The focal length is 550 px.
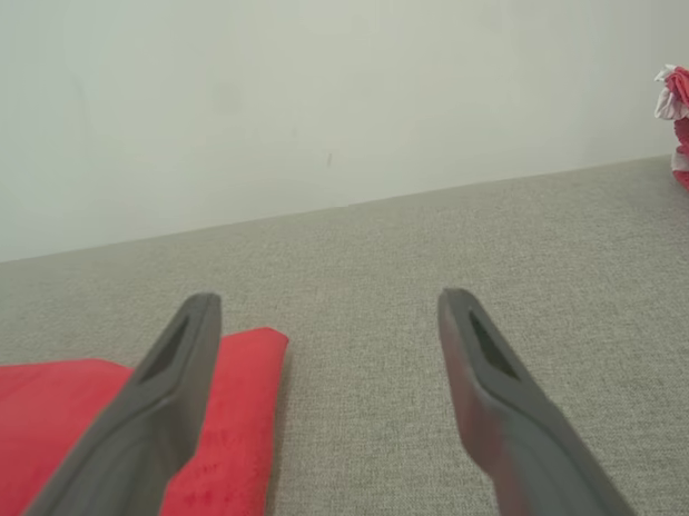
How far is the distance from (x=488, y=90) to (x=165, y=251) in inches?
14.72

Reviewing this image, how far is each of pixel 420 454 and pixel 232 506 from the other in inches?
2.93

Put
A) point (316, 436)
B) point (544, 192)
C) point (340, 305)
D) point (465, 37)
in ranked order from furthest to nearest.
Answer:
point (465, 37), point (544, 192), point (340, 305), point (316, 436)

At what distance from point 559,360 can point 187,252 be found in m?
0.306

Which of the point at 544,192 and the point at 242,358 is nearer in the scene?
the point at 242,358

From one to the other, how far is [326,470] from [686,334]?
17.2 centimetres

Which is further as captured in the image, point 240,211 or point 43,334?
point 240,211

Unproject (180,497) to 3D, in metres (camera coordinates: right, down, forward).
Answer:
(-0.061, 0.090, 0.200)

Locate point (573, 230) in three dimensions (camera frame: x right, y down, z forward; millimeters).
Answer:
(145, -17, 347)

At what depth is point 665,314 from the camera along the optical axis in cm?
25.8

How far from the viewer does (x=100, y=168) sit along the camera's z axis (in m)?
0.692

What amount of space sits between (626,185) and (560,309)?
0.562 ft

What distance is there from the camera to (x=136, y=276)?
420mm

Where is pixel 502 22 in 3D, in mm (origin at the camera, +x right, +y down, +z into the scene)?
(160, -237, 568)

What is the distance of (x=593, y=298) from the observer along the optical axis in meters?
0.278

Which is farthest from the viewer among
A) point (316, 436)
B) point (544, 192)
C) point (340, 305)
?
point (544, 192)

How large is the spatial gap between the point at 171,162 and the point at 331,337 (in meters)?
0.461

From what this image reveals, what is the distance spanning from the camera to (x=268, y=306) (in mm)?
333

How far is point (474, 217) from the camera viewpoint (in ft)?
1.299

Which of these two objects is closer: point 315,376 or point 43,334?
point 315,376

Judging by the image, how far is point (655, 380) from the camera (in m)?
0.223

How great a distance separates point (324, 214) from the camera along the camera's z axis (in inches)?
18.84

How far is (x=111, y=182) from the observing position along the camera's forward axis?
2.290ft
